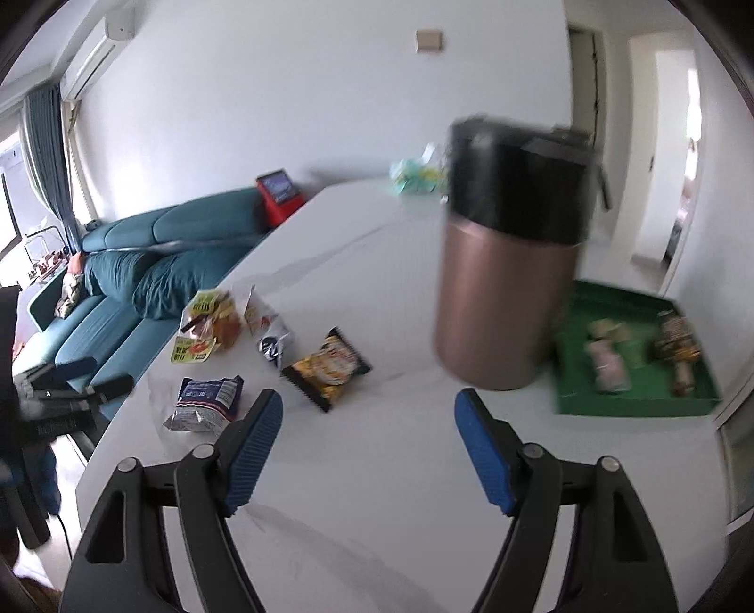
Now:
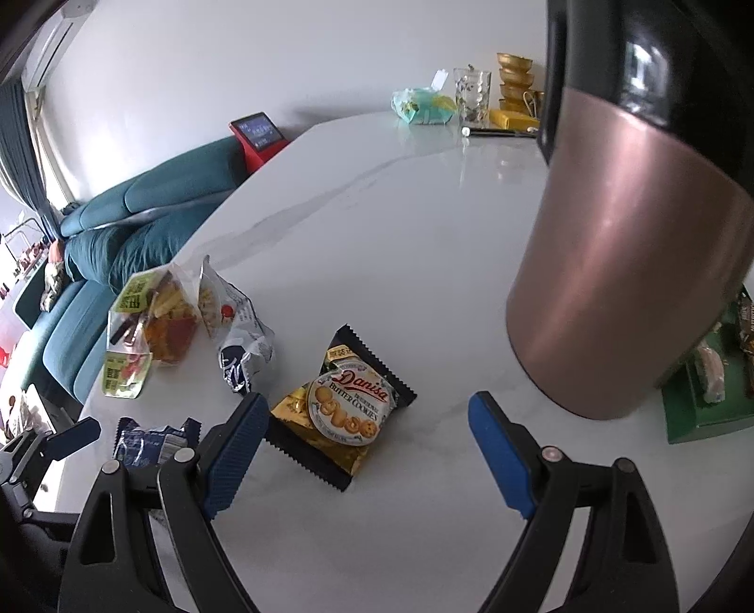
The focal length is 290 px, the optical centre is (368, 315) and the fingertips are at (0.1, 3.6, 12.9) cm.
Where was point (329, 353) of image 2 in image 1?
[326, 340]
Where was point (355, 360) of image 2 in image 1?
[339, 343]
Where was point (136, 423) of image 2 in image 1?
[195, 381]
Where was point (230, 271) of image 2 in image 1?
[265, 298]
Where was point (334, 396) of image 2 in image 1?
[326, 360]
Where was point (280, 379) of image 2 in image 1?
[296, 355]
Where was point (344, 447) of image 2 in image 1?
[329, 385]
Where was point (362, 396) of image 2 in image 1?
[341, 360]
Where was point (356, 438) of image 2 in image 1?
[336, 380]
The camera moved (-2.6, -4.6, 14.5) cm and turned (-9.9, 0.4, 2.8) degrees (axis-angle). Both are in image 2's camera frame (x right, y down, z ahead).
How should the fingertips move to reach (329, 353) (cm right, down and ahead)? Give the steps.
In image 1: (326, 340)
Lens distortion: small
With the camera's turn undone = (326, 340) rotated by (9.9, -0.4, -2.8) degrees = (324, 292)
Shift in y = 292 - 353 = -61 px
Pixels from centre = 292 - 315 = -23 px
Depth = (focal length * move down - pixels from centre * move ahead) / shift = (290 * (-4.6) - (-23) * 14.5) / (-61) = (-1334 - (-333.5)) / (-61) = -1000.5 / (-61) = 16.4 cm
Right of the camera = (x - centre x) * depth / focal length = (329 - 368) * 16.4 / 290 = -2.2 cm
Down from the camera = (y - centre y) * depth / focal length = (353 - 315) * 16.4 / 290 = 2.1 cm
Offset = (right, down, depth) - fingertips = (-2.2, 2.1, 16.4) - (0.1, 3.6, 12.9) = (-2.3, -1.5, 3.5) cm
Between the fingers? no
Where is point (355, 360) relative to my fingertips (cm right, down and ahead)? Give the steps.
In image 1: (339, 343)
Lens distortion: small
With the camera's turn undone = (339, 343) rotated by (9.9, -0.4, -2.8) degrees = (337, 294)
Shift in y = 294 - 360 = -66 px
Pixels from centre = 294 - 315 = -21 px
Depth = (focal length * move down - pixels from centre * move ahead) / shift = (290 * (-4.6) - (-21) * 14.5) / (-66) = (-1334 - (-304.5)) / (-66) = -1029.5 / (-66) = 15.6 cm
Right of the camera = (x - centre x) * depth / focal length = (355 - 368) * 15.6 / 290 = -0.7 cm
Down from the camera = (y - centre y) * depth / focal length = (360 - 315) * 15.6 / 290 = 2.4 cm
Offset = (right, down, depth) - fingertips = (-0.7, 2.4, 15.6) - (0.1, 3.6, 12.9) = (-0.8, -1.2, 2.7) cm
Between the fingers? no
